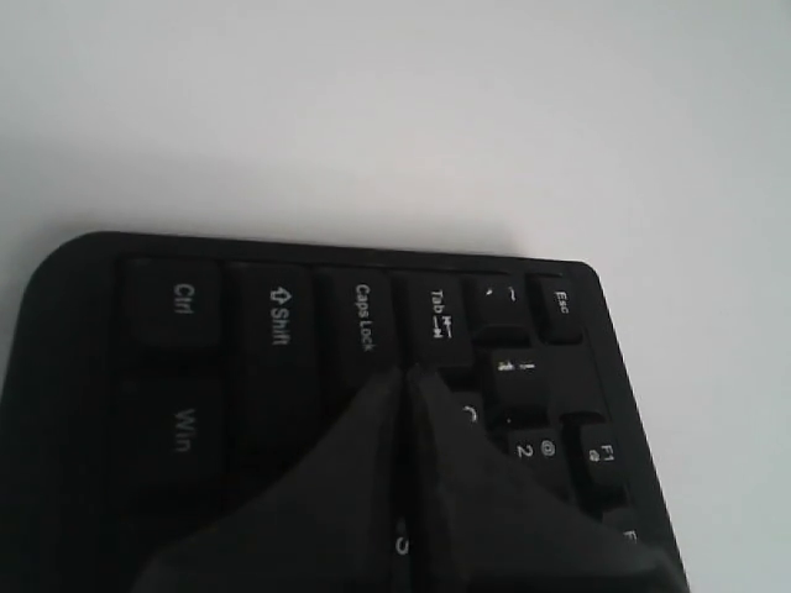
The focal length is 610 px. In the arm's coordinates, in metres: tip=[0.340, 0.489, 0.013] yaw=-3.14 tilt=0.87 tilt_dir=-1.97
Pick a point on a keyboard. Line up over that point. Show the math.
Keyboard: pixel (182, 365)
Where the gripper would land: (355, 456)
Gap right in the image ≈ -0.042 m
Gap up in the image ≈ 0.011 m
Image right, in the arm's axes = (cos(yaw), sin(yaw)) = (cos(-3.14), sin(-3.14)) = (-1.000, -0.002)
Image up, in the arm's axes = (-sin(yaw), cos(yaw)) = (0.002, -1.000)
Move = gap right × image right + gap up × image up = -0.042 × (-1.000, -0.002) + 0.011 × (0.002, -1.000) = (0.042, -0.011) m
Goal = tip + move = (0.340, 0.489) + (0.042, -0.011) = (0.382, 0.478) m
Distance to move = √(0.042² + (-0.011)²) = 0.043 m
Lined up already (within 0.02 m)? 0.043 ≥ 0.02, so no
